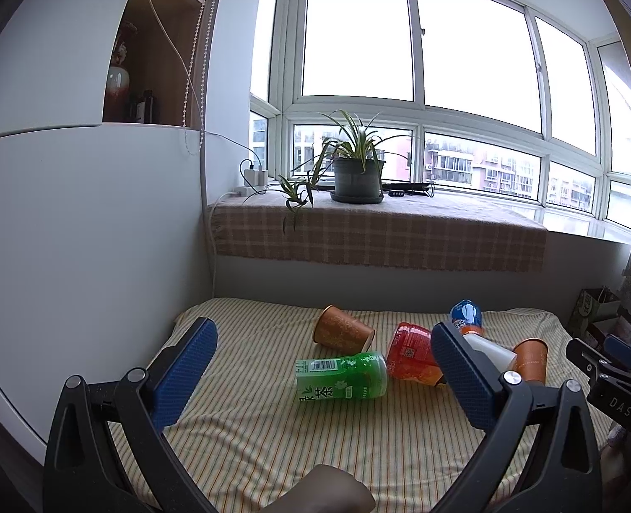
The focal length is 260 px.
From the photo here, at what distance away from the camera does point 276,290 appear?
2.136ft

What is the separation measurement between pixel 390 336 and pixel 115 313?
49.4 cm

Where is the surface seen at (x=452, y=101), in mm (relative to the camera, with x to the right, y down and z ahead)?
(727, -824, 1054)

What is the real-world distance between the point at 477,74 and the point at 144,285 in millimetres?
1723

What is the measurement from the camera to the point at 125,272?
1.197 ft

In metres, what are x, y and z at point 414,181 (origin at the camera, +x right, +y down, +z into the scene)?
(0.499, -0.379, 1.207)

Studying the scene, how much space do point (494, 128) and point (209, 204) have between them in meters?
1.427

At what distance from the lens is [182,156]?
0.493 m

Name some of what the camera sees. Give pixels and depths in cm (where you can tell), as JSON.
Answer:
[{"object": "white wall panel", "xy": [89, 234]}, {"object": "green bottle", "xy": [341, 381], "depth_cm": 28.9}]

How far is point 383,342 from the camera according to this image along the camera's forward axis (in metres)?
0.428

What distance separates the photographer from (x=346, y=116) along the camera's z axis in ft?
1.934

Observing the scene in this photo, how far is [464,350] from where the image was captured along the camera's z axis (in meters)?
0.079

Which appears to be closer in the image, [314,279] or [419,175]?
[314,279]

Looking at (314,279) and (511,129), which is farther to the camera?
(511,129)

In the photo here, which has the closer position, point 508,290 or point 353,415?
point 353,415

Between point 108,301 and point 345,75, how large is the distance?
134.3cm

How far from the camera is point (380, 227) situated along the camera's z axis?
0.566 meters

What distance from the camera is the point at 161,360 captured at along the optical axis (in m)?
0.076
